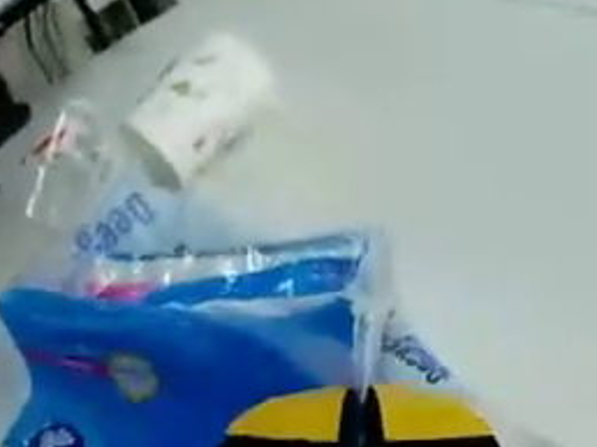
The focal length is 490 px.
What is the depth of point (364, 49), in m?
0.355
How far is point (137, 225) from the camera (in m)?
0.201
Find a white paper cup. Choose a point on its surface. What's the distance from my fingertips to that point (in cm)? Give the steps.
Where the fingertips would meet: pixel (389, 364), depth ~ 12.8 cm
White paper cup: pixel (211, 93), depth ~ 26.8 cm
Ahead = object depth - fingertip depth = 26.8 - 12.8 = 14.0 cm
Right of the fingertips ~ -8.9 cm
Down from the fingertips ~ -9.5 cm
Distance = sqrt(ahead**2 + right**2 + down**2) = sqrt(14.0**2 + (-8.9)**2 + (-9.5)**2) = 19.1 cm
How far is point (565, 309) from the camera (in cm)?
15.5
